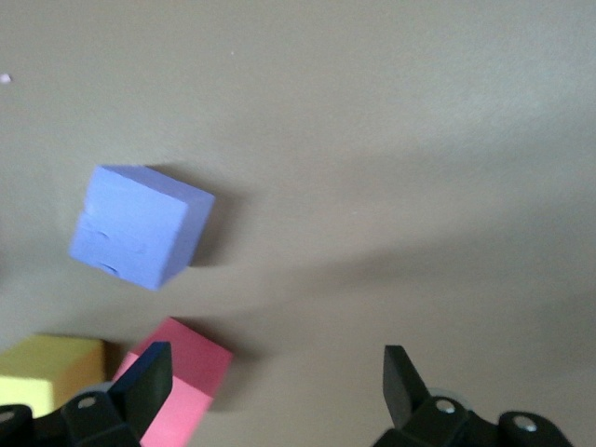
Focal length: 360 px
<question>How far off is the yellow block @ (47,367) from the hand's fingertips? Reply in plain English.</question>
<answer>About 7.5 inches from the yellow block @ (47,367).</answer>
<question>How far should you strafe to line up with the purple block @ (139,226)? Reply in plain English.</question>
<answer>Estimate: 3.4 inches left.</answer>
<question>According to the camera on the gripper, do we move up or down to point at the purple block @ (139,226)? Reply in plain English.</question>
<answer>Nudge it up.</answer>
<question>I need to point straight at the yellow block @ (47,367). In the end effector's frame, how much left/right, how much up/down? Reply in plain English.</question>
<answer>Move the gripper 6.6 inches left and 1.7 inches down.</answer>
